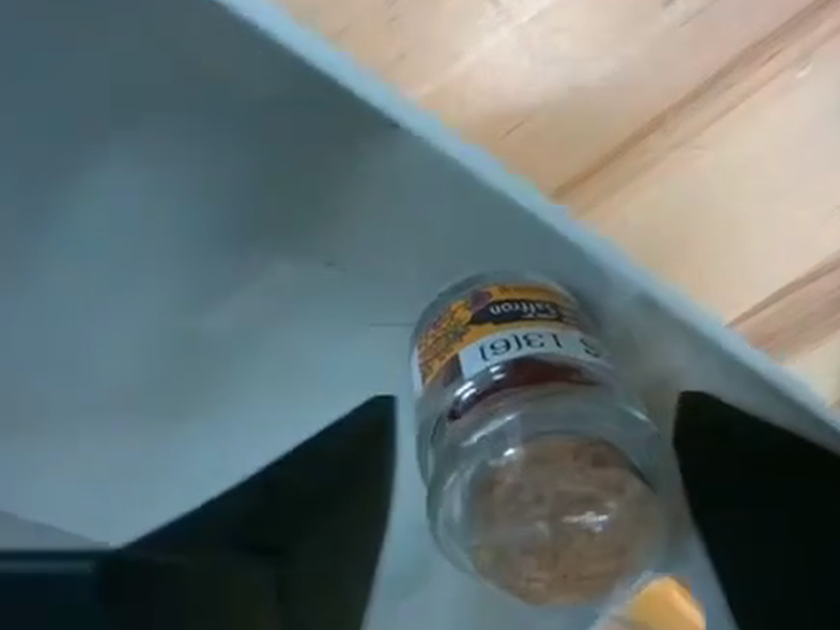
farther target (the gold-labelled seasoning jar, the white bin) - The white bin.
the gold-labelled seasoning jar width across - 35 mm.
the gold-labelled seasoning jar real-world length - 60 mm.
